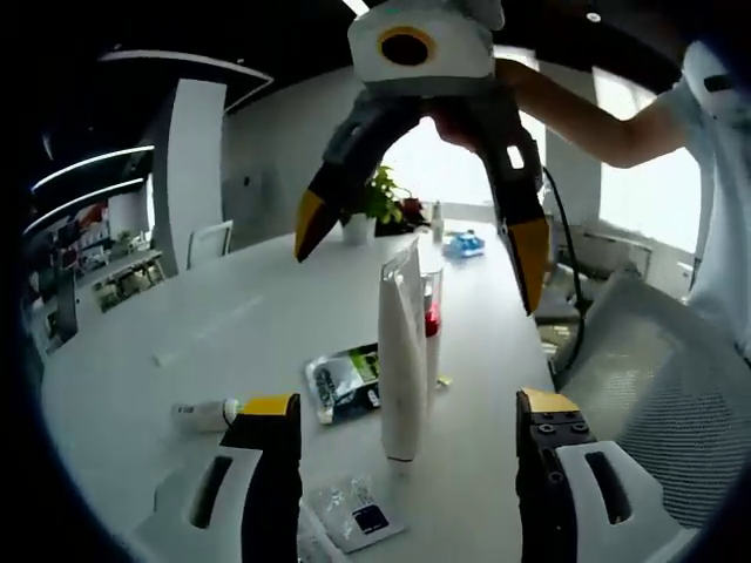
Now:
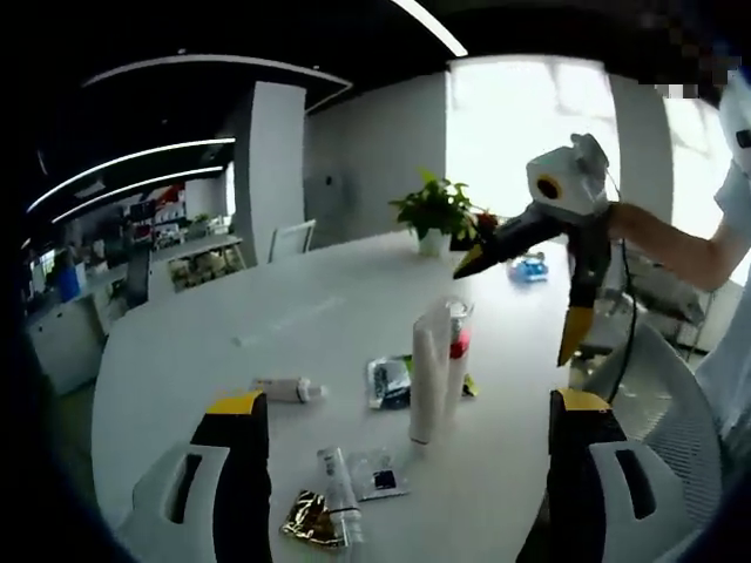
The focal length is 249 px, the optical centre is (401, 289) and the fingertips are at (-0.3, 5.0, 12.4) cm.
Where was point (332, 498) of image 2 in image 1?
[312, 562]
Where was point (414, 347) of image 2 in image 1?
[382, 319]
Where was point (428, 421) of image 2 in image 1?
[412, 428]
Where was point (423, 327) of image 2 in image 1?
[394, 282]
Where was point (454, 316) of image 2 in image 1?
[423, 275]
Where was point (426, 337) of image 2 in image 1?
[400, 296]
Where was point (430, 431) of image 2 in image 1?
[415, 441]
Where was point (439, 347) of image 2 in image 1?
[416, 313]
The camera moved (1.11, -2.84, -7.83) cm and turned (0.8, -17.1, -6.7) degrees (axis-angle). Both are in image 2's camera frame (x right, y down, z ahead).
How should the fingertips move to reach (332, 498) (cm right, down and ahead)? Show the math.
In image 1: (312, 562)
Lens distortion: too large to triangulate
Depth ~ 16.4 cm
Right of the camera ~ -6.4 cm
Down from the camera ~ 19.5 cm
From the fingertips = (right, down, depth) - fingertips = (-6.4, 19.5, 16.4) - (-0.3, 5.0, 12.4) = (-6.1, 14.5, 4.0) cm
Between the fingers? no
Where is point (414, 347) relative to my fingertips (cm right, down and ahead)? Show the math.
In image 1: (382, 319)
Lens distortion: small
With the camera's turn undone = (382, 319) rotated by (-0.8, 17.1, 6.7) degrees = (453, 325)
Disparity in x = 453 - 414 = 39 px
Pixels from centre = 453 - 401 = 52 px
Depth = (focal length * move right - pixels from centre * move ahead) / disparity = (249 * 1.11 - 52 * (-7.83)) / 39 = (276.39 - (-407.16)) / 39 = 683.55 / 39 = 17.5 cm
Right of the camera ~ 1.0 cm
Down from the camera ~ 4.2 cm
From the fingertips = (right, down, depth) - fingertips = (1.0, 4.2, 17.5) - (-0.3, 5.0, 12.4) = (1.3, -0.8, 5.1) cm
Between the fingers? no
